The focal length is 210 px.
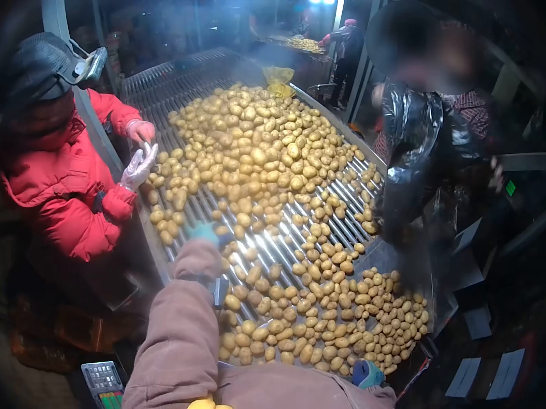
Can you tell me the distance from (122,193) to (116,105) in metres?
0.345

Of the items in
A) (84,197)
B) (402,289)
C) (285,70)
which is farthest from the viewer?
(285,70)

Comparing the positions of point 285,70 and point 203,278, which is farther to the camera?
point 285,70

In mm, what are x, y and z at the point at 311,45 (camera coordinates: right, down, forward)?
(493, -1986, 2026)

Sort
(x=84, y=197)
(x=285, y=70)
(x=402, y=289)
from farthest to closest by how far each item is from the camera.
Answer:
1. (x=285, y=70)
2. (x=402, y=289)
3. (x=84, y=197)

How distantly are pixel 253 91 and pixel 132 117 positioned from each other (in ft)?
1.770

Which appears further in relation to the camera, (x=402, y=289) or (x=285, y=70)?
(x=285, y=70)

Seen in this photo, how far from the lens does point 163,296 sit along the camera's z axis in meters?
0.311

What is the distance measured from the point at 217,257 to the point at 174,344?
0.869 feet

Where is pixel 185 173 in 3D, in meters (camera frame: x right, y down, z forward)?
(-0.330, -0.121, 0.738)

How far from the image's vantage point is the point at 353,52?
5.609 feet

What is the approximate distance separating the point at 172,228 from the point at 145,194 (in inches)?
7.55

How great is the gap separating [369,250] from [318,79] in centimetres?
206.1

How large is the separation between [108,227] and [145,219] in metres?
0.165

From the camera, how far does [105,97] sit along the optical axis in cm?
48.7

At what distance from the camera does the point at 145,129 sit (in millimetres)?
493

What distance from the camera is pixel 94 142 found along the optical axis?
428mm

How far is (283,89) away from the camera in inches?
39.56

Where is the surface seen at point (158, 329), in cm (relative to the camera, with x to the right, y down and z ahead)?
(-16.2, 17.7, 22.6)

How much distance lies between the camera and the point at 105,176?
1.519 ft

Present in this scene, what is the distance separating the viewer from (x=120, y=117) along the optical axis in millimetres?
502

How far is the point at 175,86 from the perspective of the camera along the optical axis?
3.589 feet
